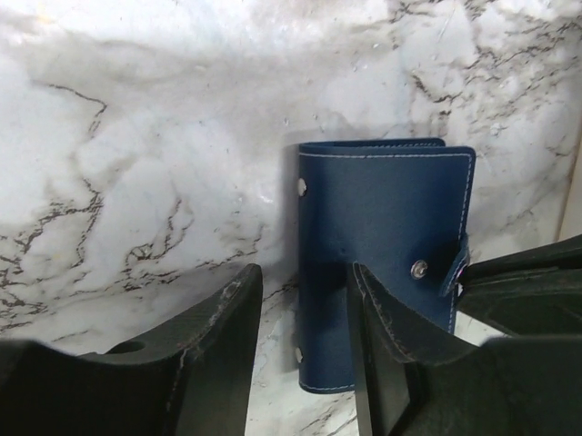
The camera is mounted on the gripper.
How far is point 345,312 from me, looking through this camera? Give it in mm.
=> approximately 159 mm
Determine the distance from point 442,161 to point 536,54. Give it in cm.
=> approximately 9.6 cm
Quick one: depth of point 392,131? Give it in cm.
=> approximately 16.6 cm
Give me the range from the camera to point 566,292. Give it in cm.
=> approximately 12.7 cm
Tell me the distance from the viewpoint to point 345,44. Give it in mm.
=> approximately 145 mm
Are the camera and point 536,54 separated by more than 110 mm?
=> yes
